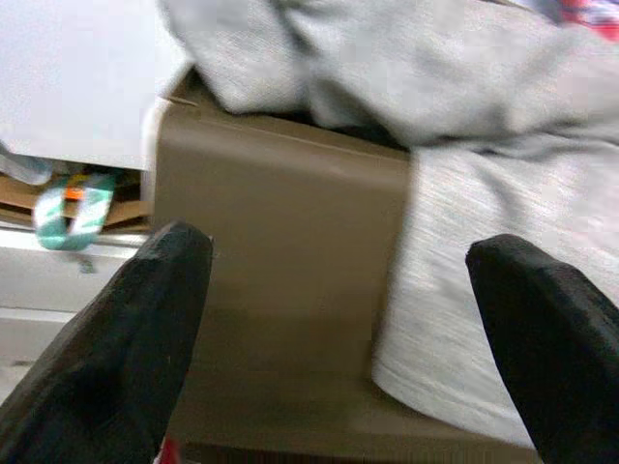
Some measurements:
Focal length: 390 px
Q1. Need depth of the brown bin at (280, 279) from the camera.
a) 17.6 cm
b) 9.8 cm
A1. a

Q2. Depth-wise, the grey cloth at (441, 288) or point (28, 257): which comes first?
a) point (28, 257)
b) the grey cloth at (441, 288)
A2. b

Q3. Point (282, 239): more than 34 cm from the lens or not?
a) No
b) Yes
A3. a

